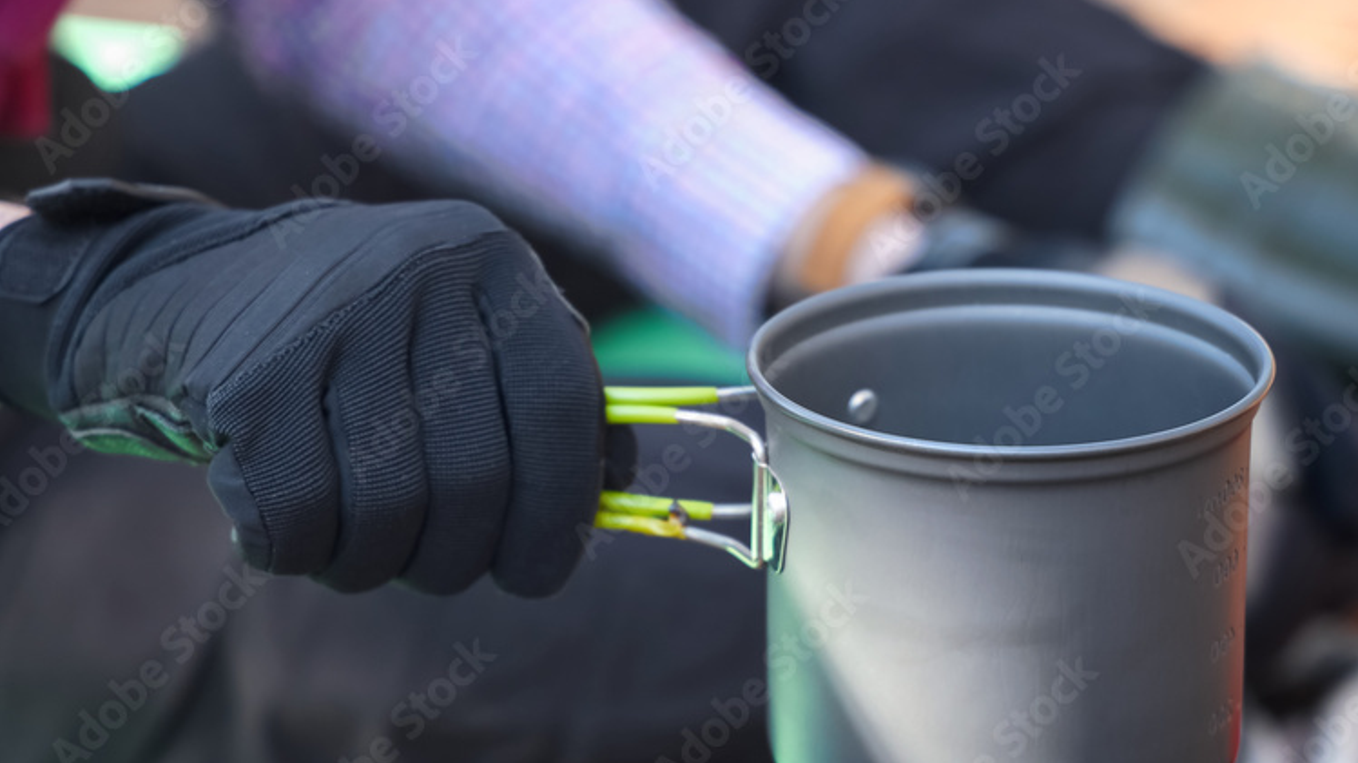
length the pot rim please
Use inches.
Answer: 4.9 inches
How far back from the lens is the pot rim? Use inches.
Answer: 24.8 inches
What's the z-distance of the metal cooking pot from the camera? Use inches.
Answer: 21.8 inches
